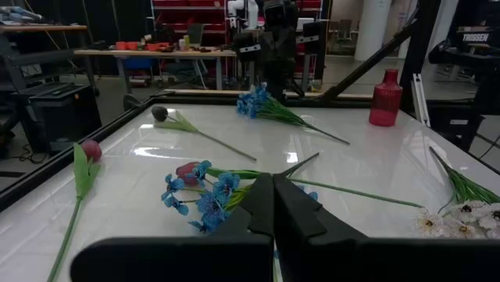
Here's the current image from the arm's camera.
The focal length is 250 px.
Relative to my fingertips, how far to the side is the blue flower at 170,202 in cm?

11.1 cm left

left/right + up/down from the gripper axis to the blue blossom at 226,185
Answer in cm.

3.8 cm left and 8.2 cm down

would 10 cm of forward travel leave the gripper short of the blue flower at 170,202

yes

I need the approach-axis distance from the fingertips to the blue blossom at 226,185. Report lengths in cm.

around 14.7 cm

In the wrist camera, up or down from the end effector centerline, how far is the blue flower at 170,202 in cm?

11.9 cm down

